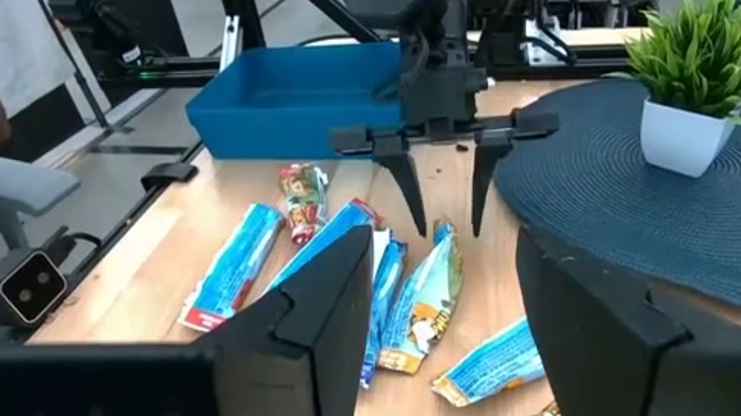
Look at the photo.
What about the wrapper at (421, 310), within 23 in of the jaw tips? (Y/N)

Y

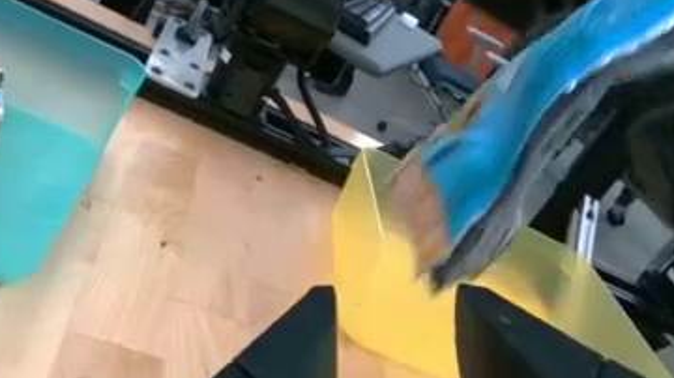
What about the yellow tray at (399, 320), within 5.7 in of the jaw tips? (Y/N)

N

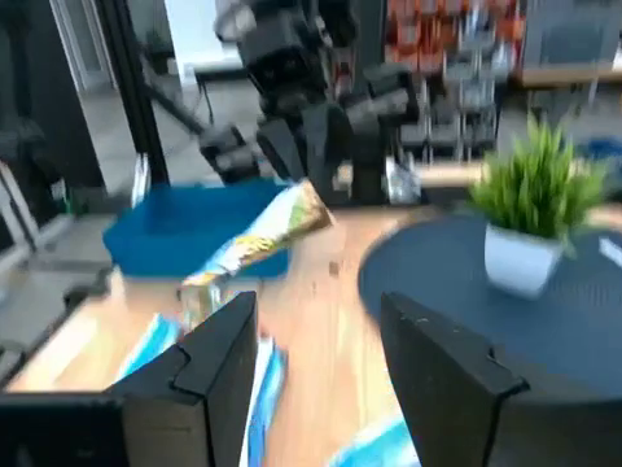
What about the wrapper at (296, 215), within 3 in of the jaw tips? (Y/N)

N

